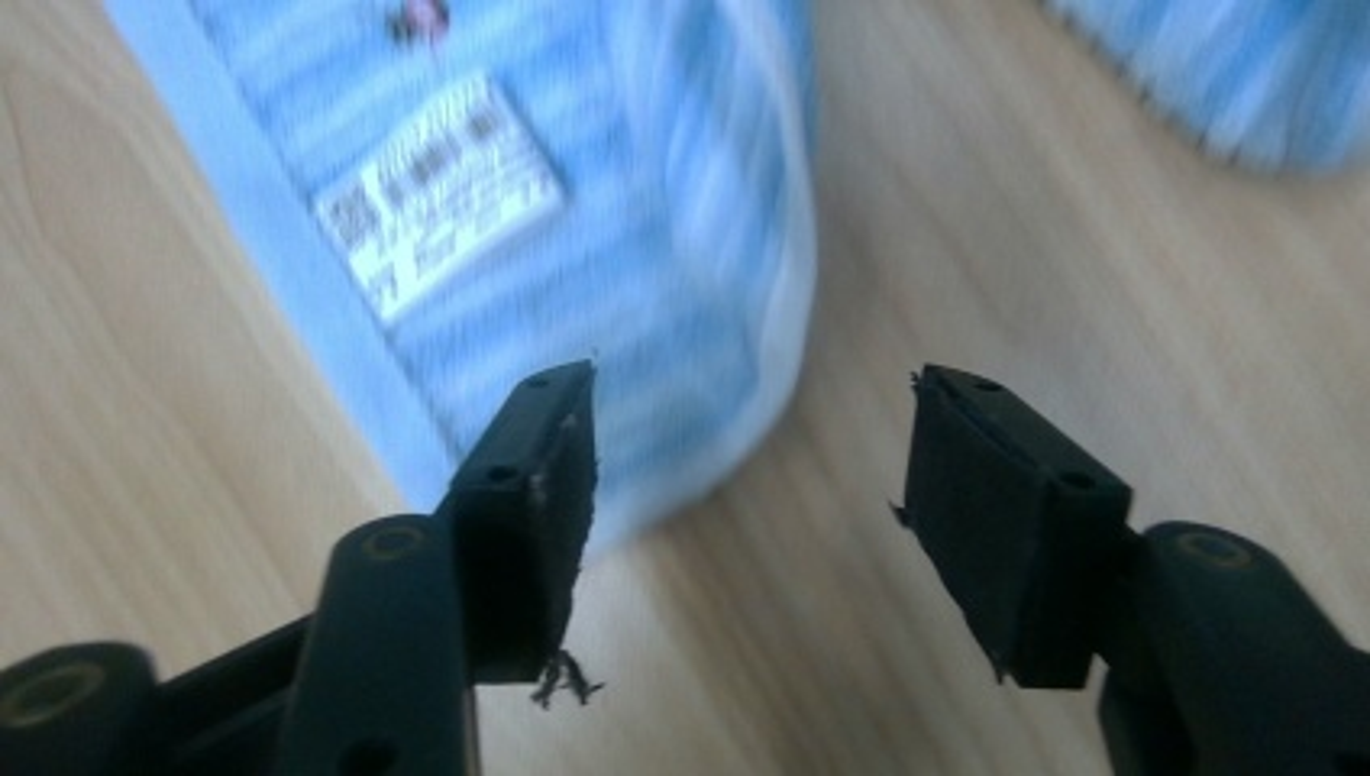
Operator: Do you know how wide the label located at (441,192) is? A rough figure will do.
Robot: Something like 3 centimeters.
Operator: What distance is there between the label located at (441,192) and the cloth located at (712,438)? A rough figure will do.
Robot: Roughly 7 centimeters in a straight line.
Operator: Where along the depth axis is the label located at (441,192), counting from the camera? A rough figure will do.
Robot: I'd say 13 centimeters.
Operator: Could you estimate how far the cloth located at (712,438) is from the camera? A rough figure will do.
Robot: The camera is 13 centimeters from the cloth located at (712,438).
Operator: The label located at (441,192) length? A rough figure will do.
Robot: Roughly 4 centimeters at its longest.
